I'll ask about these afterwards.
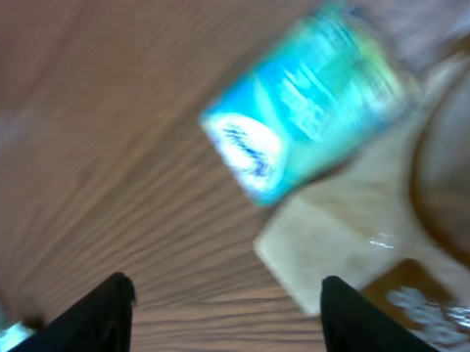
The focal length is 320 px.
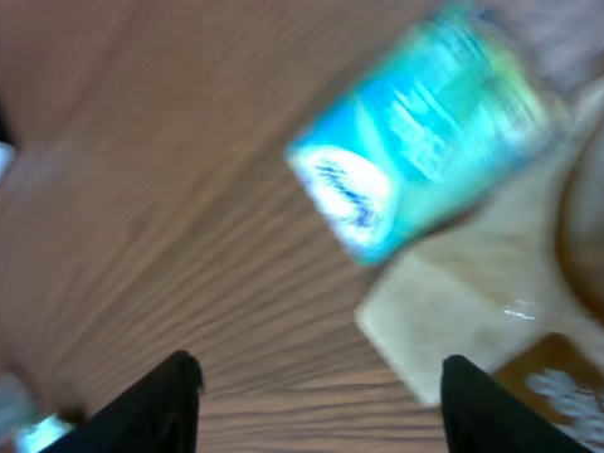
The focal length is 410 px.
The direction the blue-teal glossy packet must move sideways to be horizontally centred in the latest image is left.
